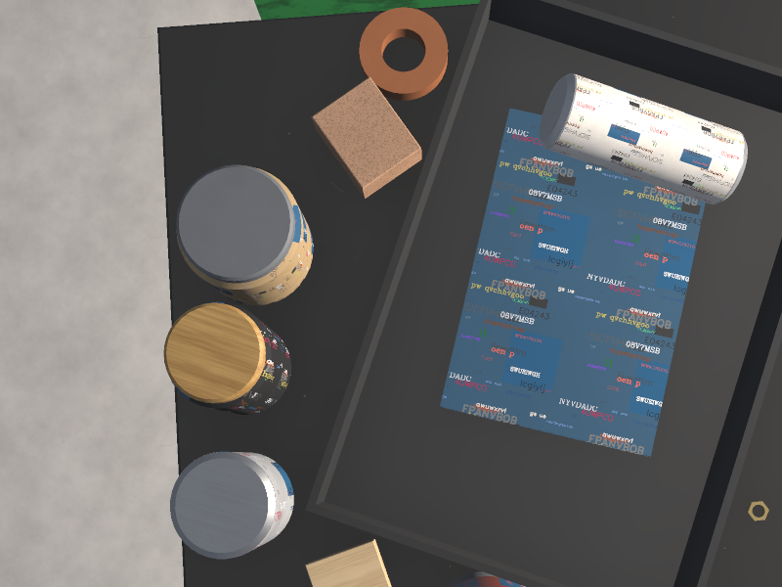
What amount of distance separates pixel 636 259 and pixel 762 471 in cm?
17.3

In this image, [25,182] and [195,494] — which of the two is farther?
[25,182]

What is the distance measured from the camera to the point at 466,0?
6.035 ft

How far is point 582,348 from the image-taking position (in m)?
0.94

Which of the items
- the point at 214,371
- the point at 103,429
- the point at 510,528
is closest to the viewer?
the point at 214,371

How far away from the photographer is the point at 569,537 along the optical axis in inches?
36.96

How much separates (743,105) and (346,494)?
40.0cm

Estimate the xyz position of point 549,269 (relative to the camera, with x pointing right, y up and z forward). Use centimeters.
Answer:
(11.2, 1.7, 94.8)

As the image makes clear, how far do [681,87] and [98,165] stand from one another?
1.13 m

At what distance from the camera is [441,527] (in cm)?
94.2

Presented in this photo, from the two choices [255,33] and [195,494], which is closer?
[195,494]

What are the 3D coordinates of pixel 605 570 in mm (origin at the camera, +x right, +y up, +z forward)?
(149, -193, 935)

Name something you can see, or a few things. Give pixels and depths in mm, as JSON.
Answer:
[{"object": "can", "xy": [231, 503], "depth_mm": 830}]

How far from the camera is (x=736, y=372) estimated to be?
94.9 cm

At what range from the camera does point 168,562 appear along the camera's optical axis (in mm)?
1840

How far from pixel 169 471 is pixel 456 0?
758 millimetres

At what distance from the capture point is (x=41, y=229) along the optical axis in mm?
1902

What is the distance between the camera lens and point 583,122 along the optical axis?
0.88 meters
